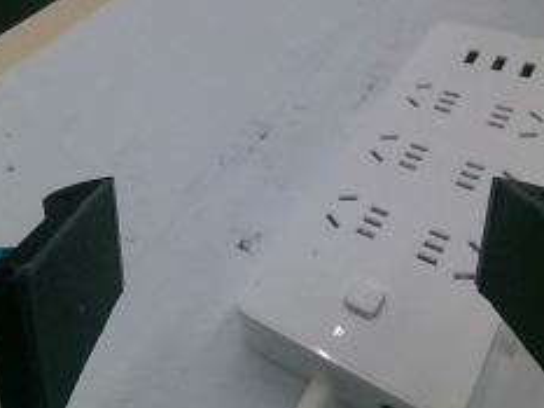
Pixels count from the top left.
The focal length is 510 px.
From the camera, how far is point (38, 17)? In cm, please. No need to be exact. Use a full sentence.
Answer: Along the camera's viewing axis, point (38, 17) is 43 cm out.
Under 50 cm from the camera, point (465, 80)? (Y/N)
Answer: Y
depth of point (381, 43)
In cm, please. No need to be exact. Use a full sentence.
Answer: The z-distance from the camera to point (381, 43) is 34 cm.
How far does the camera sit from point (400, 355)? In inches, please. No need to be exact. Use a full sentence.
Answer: Point (400, 355) sits 7 in from the camera.
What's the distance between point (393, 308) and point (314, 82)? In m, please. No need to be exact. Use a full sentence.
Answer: Point (393, 308) and point (314, 82) sit about 0.18 m from each other.
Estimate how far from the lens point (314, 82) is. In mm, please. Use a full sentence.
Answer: Relative to the camera, point (314, 82) sits at a depth of 316 mm.
